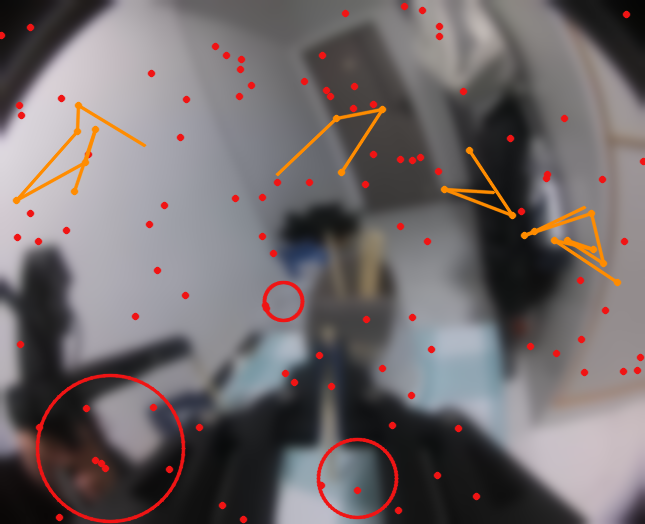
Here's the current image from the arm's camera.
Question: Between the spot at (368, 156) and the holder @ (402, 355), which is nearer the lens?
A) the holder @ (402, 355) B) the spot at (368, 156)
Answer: A

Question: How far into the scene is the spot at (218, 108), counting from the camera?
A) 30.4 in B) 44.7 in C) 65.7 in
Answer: B

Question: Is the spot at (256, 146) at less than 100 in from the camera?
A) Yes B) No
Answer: A

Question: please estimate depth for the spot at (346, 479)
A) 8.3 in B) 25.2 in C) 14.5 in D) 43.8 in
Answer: A

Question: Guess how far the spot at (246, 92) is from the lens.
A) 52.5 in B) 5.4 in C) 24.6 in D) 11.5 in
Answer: A

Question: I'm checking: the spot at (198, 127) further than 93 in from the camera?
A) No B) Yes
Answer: A

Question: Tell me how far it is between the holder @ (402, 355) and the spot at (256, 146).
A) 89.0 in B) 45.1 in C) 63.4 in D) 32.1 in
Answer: C

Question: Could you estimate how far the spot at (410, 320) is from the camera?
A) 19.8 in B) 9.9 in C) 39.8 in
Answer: C

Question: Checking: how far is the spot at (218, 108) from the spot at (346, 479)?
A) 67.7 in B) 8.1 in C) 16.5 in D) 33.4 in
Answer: A

